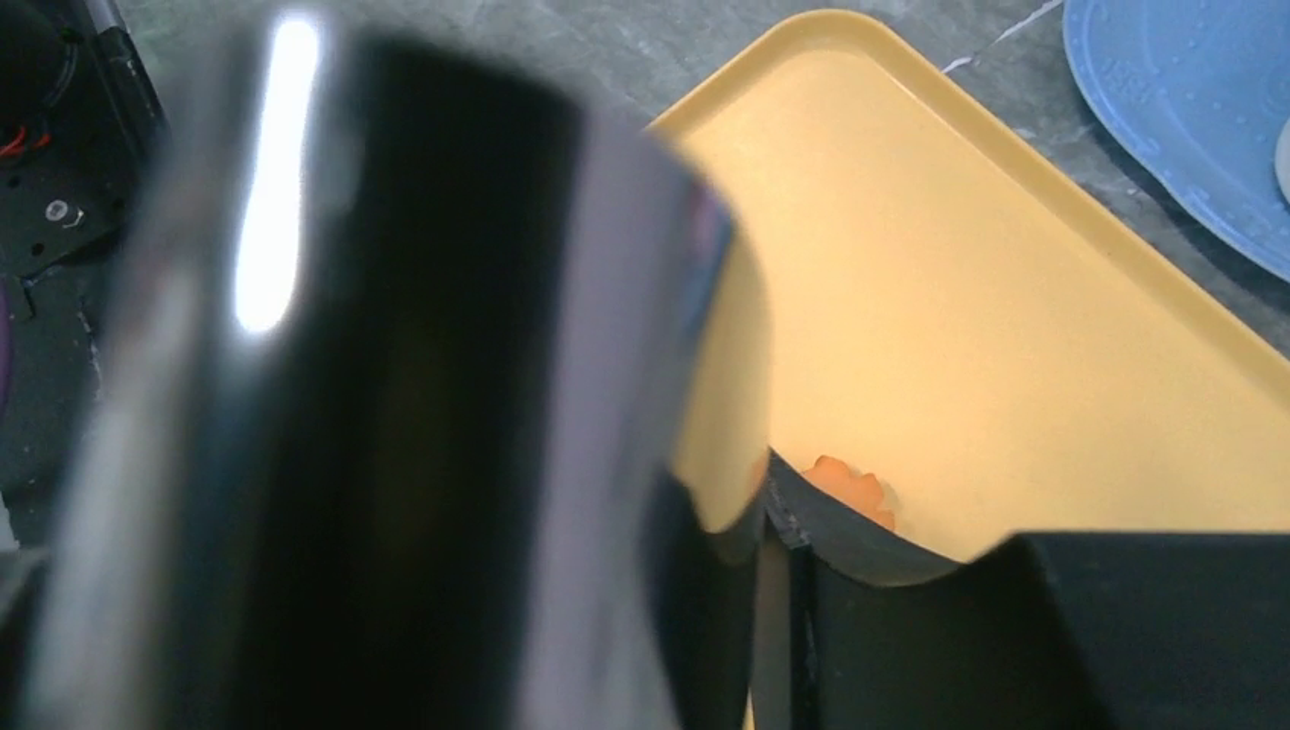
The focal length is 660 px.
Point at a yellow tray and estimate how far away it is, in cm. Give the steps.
Location: (1009, 364)
Endpoints: (855, 464), (1082, 192)
Size in pixels = √((1082 - 855)² + (464 - 192)²) = 354 px
Physical size ≈ 13.4 cm
Distance from the camera = focal length × physical size / size in pixels = 660 × 13.4 / 354 = 25.0 cm
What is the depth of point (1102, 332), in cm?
23.9
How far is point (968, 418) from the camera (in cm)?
23.7
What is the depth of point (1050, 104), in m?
0.267
